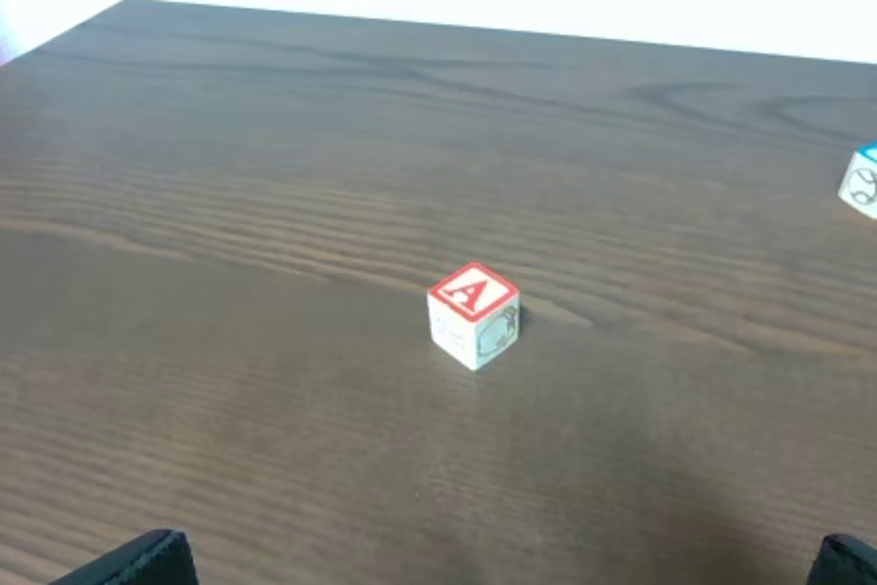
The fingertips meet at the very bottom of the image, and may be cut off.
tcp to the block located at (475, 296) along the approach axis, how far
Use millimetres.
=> 195 millimeters
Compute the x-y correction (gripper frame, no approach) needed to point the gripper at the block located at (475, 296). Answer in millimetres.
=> Left 9 millimeters, down 41 millimeters
